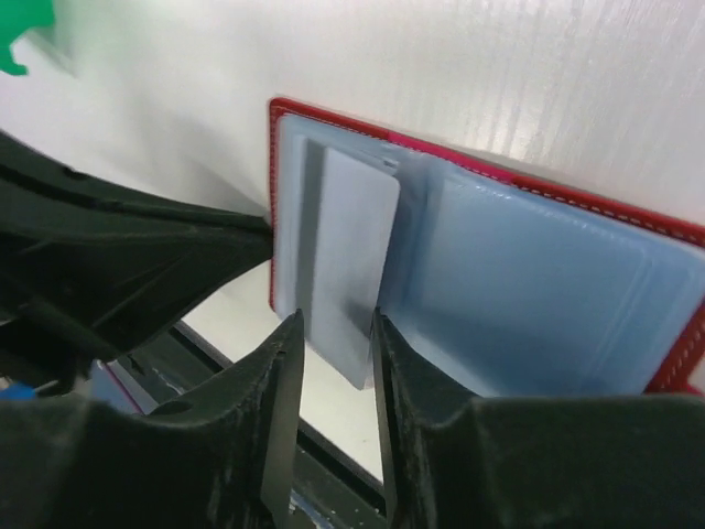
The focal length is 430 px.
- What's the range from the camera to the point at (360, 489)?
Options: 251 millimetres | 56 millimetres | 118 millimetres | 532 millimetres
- 251 millimetres
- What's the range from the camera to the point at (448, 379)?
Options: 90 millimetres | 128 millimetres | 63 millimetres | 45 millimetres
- 90 millimetres
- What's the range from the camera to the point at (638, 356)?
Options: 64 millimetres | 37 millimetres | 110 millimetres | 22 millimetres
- 110 millimetres
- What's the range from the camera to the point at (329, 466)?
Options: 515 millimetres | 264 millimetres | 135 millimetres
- 264 millimetres
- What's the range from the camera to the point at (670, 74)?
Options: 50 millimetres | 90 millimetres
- 90 millimetres
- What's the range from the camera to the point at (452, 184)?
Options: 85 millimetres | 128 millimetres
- 128 millimetres
